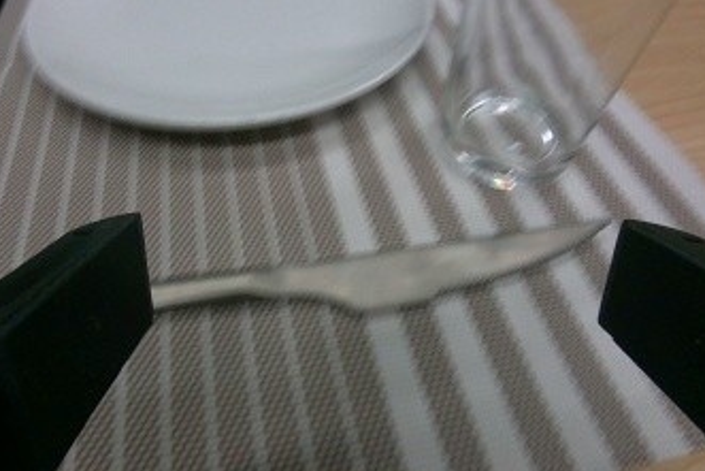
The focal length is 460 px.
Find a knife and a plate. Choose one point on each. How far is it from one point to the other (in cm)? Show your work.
Knife: at (380, 282), depth ≈ 15.3 cm
Plate: at (201, 45), depth ≈ 23.7 cm
Difference in the image plane ≈ 13.8 cm
Depth difference = 23.7 - 15.3 = 8.4 cm
Distance = √(difference in the image plane² + depth difference²) = √(13.8² + 8.4²) = 16.2 cm
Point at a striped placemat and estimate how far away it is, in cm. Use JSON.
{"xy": [484, 382], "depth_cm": 13.8}
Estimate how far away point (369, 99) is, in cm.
21.4
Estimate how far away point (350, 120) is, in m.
0.206
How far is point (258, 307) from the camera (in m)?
0.152
